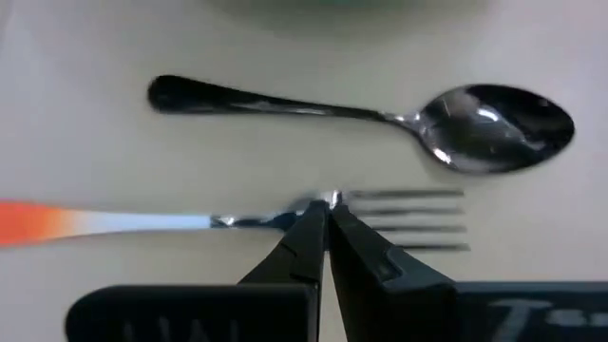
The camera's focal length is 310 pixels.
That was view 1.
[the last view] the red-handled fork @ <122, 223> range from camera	128 millimeters
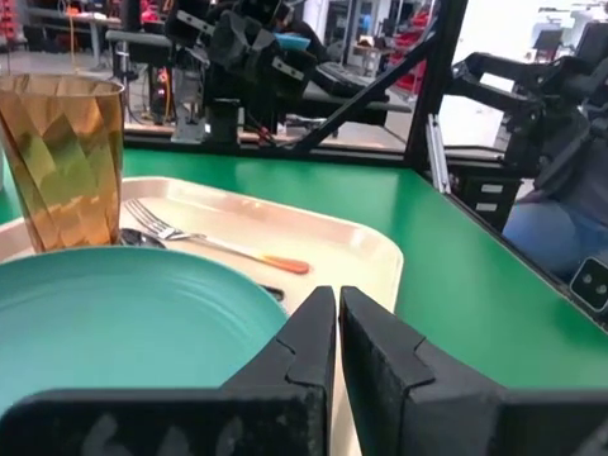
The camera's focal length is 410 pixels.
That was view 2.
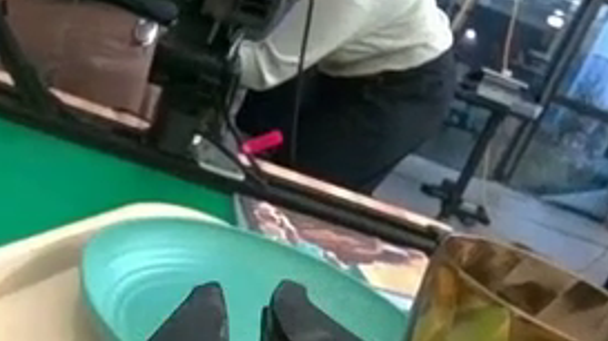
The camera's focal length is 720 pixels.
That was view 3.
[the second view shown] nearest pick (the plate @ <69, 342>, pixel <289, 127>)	The plate @ <69, 342>
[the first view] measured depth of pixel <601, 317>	36 millimeters
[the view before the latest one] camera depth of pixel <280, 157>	704 millimeters
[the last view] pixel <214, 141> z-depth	768 millimeters
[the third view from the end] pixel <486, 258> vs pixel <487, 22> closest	Pixel <486, 258>
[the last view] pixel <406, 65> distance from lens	1525 millimeters
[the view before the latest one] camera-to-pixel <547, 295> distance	414 millimeters
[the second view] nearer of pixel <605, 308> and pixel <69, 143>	Pixel <69, 143>
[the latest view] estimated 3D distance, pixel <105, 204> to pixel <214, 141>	189 millimeters
